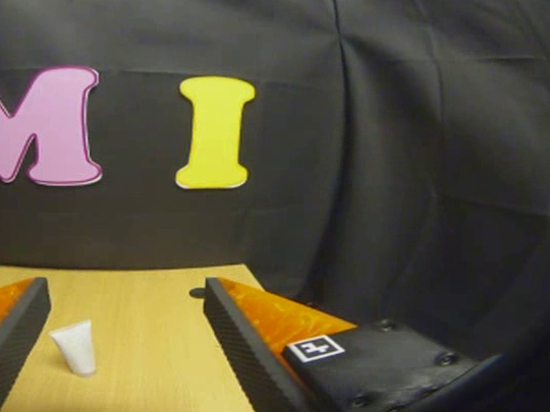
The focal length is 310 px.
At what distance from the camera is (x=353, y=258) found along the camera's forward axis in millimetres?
804

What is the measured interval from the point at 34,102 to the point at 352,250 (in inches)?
33.74

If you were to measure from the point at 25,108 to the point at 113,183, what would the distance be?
26.3 cm

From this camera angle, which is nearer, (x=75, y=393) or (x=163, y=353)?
(x=75, y=393)

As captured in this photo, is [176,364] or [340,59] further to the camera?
[340,59]

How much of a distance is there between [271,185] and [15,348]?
0.722 m

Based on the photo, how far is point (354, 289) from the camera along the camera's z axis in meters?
0.795

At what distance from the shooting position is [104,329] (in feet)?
1.538

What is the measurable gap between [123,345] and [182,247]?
33.0 centimetres

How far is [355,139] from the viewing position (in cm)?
78.0

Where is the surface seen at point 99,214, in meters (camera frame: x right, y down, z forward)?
(-0.375, 0.024, 0.587)

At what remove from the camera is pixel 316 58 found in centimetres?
72.2

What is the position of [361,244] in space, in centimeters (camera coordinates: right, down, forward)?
(24.9, 11.6, 79.3)

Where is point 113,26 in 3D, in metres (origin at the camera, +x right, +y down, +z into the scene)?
(-0.280, -0.415, 0.457)

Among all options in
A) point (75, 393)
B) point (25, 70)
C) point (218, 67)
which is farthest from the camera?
point (218, 67)

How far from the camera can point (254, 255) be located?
2.756 feet

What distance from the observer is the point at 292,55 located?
0.686m

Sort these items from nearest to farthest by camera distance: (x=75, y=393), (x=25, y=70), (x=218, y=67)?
(x=75, y=393) < (x=25, y=70) < (x=218, y=67)

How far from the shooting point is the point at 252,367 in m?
0.089

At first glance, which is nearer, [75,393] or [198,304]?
[75,393]

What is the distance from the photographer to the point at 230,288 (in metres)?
0.140

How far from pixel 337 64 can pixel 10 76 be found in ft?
2.658

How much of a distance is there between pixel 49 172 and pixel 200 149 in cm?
33.0
